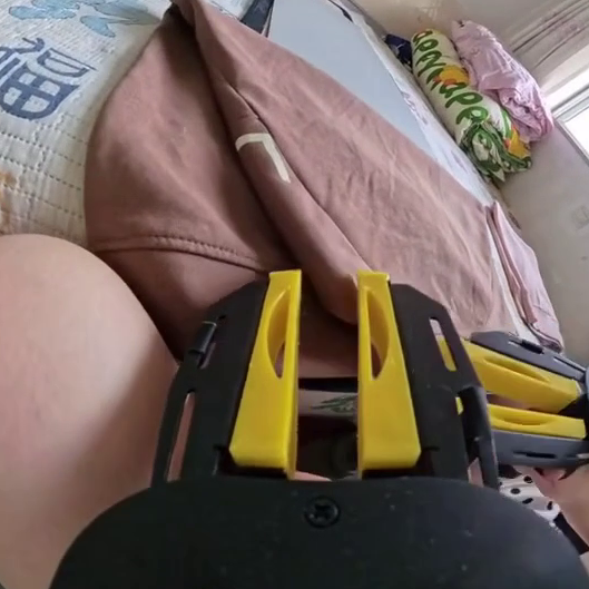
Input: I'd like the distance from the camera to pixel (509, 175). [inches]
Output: The camera depth at pixel (509, 175) is 85.6 inches.
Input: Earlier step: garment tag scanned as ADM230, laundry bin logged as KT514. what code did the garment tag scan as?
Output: The garment tag scanned as ADM230.
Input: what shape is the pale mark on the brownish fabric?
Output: Bent corner, like an L
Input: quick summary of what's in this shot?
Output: Two black and yellow grippers are near a brownish-pink garment laid on a bed, with bundled bedding by the wall and a window at the edge.
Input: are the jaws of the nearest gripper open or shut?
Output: They're open, with a gap between them.
